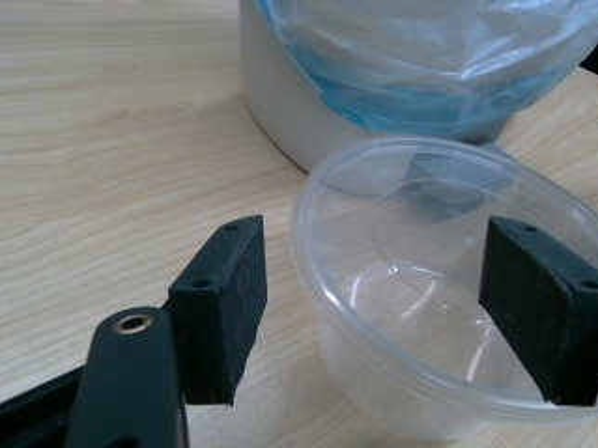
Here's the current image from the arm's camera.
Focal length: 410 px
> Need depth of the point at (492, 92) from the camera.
19.7 cm from the camera.
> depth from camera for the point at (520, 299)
Close to 8.2 cm.
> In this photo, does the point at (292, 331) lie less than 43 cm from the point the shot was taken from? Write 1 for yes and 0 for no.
1
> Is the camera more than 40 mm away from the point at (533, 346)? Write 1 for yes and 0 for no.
1
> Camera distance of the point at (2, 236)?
Maybe 19.5 cm.
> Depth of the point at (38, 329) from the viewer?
The camera is 16.4 cm from the point at (38, 329).
